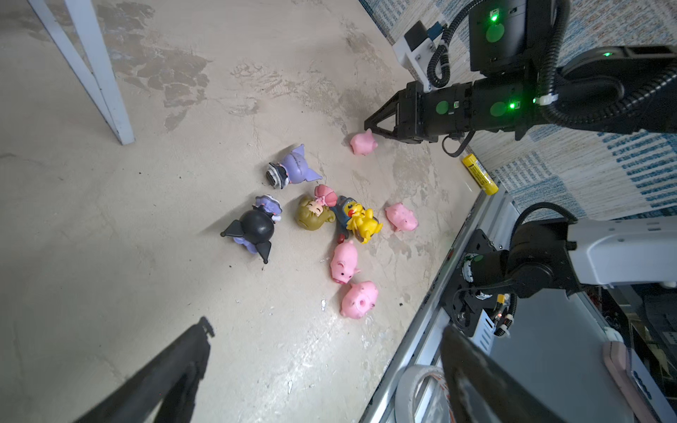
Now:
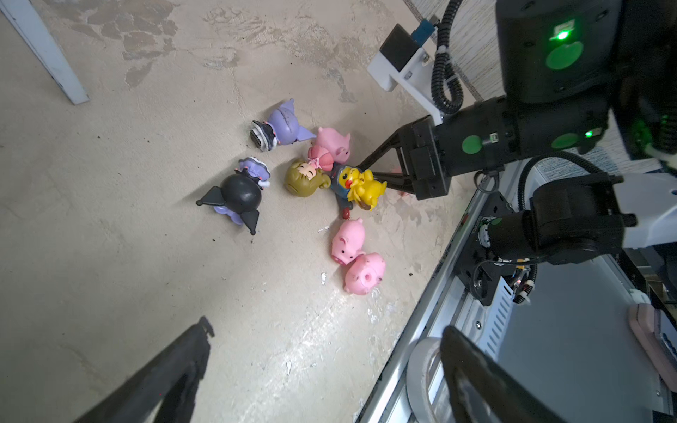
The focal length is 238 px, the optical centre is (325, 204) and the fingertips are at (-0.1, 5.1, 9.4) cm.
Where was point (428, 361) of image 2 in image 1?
[415, 386]
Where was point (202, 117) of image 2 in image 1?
[225, 157]
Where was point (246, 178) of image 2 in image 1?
[262, 213]
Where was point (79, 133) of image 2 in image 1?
[124, 169]
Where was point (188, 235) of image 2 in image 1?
[208, 261]
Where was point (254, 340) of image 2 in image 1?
[261, 360]
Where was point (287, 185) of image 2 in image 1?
[298, 221]
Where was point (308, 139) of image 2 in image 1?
[315, 179]
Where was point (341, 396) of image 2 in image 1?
[335, 416]
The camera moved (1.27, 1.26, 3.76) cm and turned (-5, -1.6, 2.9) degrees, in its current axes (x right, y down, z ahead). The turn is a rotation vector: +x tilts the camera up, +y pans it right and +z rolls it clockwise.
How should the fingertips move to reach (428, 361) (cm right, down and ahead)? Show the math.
In image 1: (415, 386)
Lens distortion: small
Corrected for the turn = (415, 386) rotated by (5, 1.6, -2.9) degrees = (425, 352)
Parallax in y = 352 - 361 = -9 px, too small to triangulate
Depth ≈ 24.9 cm
Right of the camera ≈ 11.0 cm
Down from the camera ≈ 15.5 cm
From the fingertips = (right, down, depth) - fingertips = (11.0, 15.5, 24.9) - (-0.1, 5.1, 9.4) = (11.1, 10.4, 15.5) cm
Would closing now pinch that exact spot? no
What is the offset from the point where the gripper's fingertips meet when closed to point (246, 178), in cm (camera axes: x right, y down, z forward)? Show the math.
In image 1: (262, 213)
Lens distortion: small
Corrected for the turn = (262, 213) rotated by (5, 1.6, -2.9) degrees = (269, 195)
Parallax in x = 269 - 246 = 23 px
Pixels from centre = 269 - 325 = -56 px
Depth = (focal length * move right - pixels from centre * move ahead) / parallax = (238 * 1.27 - (-56) * 3.76) / 23 = (302.26 - (-210.56)) / 23 = 512.82 / 23 = 22.3 cm
Right of the camera ≈ -7.3 cm
Down from the camera ≈ -2.3 cm
From the fingertips = (right, down, depth) - fingertips = (-7.3, -2.3, 22.3) - (-0.1, 5.1, 9.4) = (-7.2, -7.4, 12.9) cm
Would closing now pinch that exact spot? no
